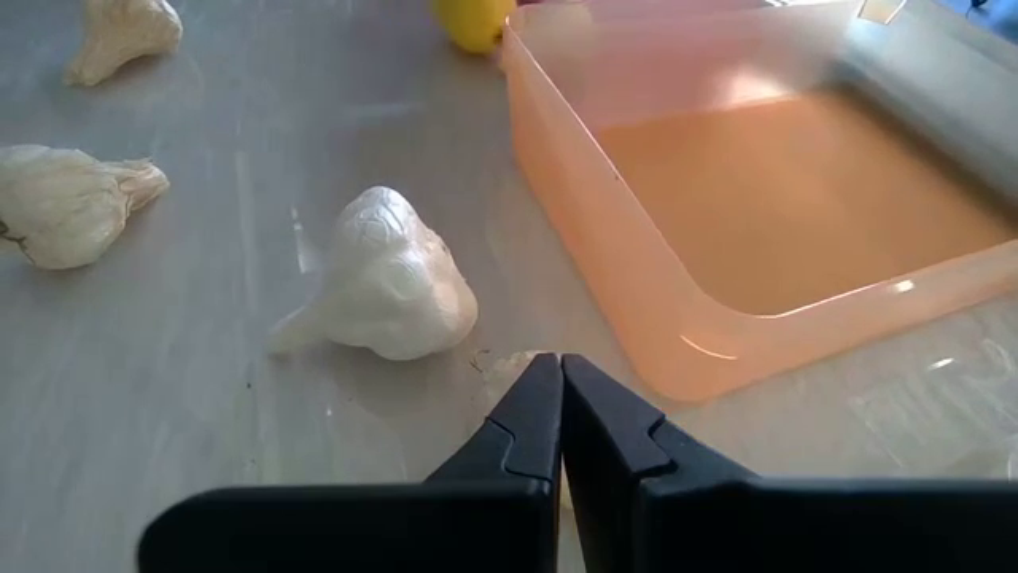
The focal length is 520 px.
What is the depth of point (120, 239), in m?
0.218
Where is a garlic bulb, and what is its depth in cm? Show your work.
Position in the image: (379, 285)
Edge pixels: (322, 265), (457, 343)
Size in pixels = sqrt((457 - 322)**2 + (343 - 265)**2) = 156 px
True size ~ 5.2 cm
Distance = focal length * true size / size in pixels = 520 * 5.2 / 156 = 17.3 cm
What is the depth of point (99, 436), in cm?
16.7
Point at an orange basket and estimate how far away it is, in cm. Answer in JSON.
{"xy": [764, 207], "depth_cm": 26.9}
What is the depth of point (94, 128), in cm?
26.0
